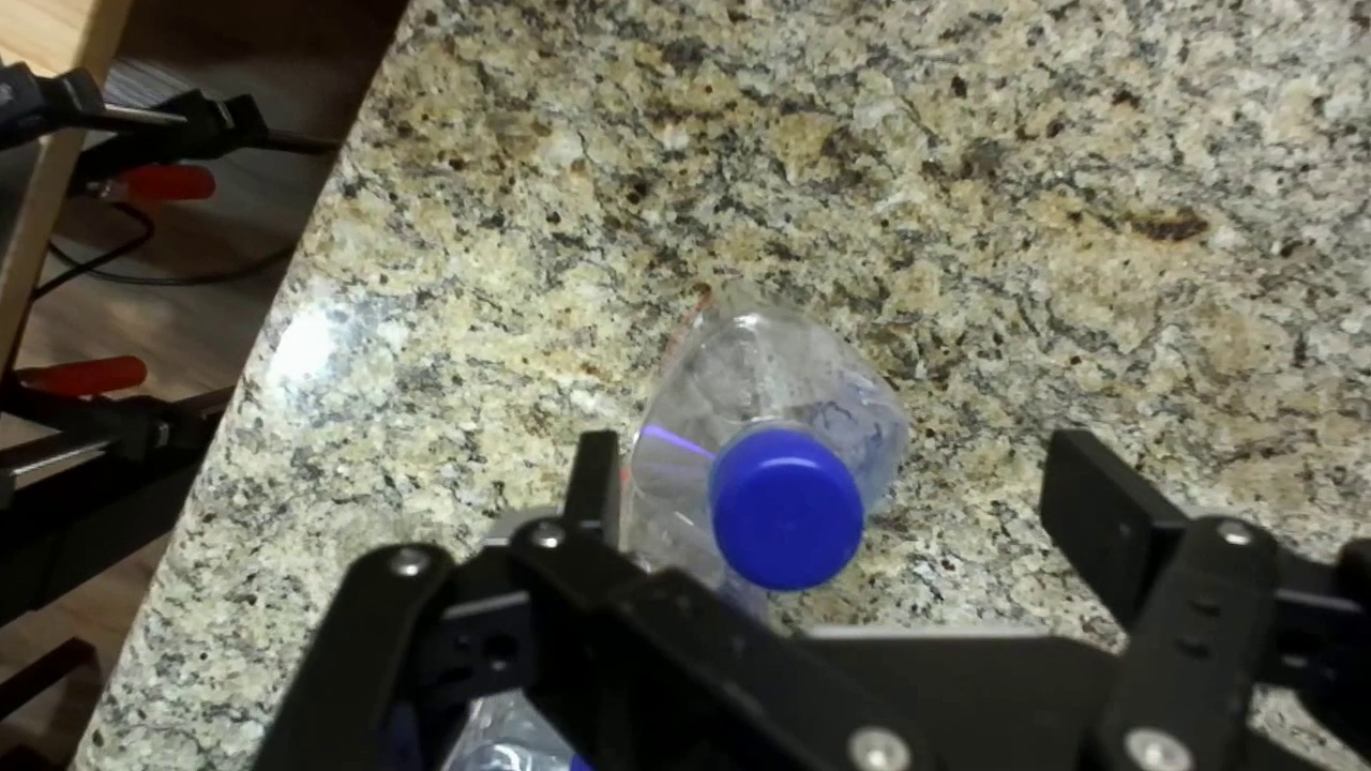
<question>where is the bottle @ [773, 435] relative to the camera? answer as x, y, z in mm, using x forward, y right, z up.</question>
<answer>(160, 17, -10)</answer>
